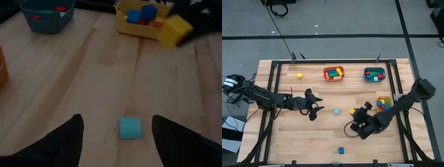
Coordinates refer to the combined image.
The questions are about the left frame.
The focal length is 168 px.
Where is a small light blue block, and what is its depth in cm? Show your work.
Pixel: (130, 127)
Endpoints: (118, 128), (141, 128)
Span in the image = 141 − 118 = 23 px
Actual span ≈ 3.3 cm
Distance from the camera = focal length × actual span ÷ span in the image = 168 × 3.3 ÷ 23 = 24.1 cm
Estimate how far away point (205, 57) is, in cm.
40.5
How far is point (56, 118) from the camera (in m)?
0.27
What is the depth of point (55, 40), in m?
0.42
